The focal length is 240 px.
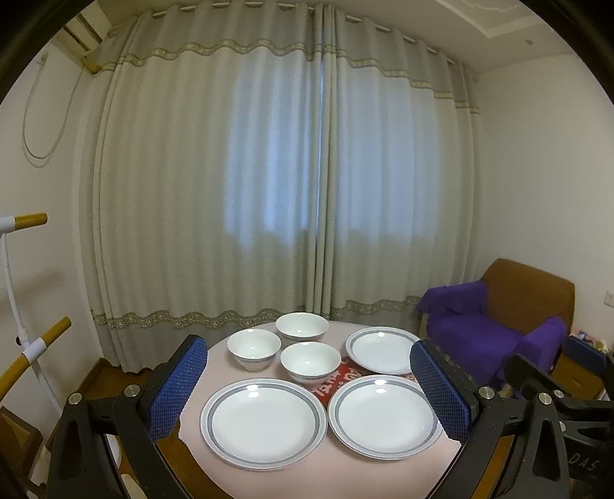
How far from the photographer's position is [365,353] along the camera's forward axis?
0.496 metres

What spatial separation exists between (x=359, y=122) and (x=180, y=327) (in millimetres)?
1417

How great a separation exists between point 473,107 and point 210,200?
6.084ft

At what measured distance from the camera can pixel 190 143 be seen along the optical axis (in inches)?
38.77

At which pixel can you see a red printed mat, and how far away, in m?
(340, 384), 0.404 m

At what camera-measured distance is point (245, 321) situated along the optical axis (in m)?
1.217

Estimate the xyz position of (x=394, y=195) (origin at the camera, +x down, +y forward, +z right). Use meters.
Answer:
(-0.297, 1.251, 0.466)

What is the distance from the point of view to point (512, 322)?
1.125 meters

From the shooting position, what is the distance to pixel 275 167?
3.679 feet

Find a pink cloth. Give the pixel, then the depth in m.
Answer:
(331, 481), 0.205 m

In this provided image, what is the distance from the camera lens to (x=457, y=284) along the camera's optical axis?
1346mm

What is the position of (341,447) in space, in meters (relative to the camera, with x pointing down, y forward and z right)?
(0.275, 0.263, 0.049)

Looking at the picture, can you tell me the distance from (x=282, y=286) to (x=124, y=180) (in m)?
0.969

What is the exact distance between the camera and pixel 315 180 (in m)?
1.158

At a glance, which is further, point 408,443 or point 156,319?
point 156,319

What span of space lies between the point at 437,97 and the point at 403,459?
178.1cm

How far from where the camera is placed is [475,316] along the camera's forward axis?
128.9cm

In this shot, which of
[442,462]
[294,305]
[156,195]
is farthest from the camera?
[294,305]

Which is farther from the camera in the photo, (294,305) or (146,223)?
(294,305)
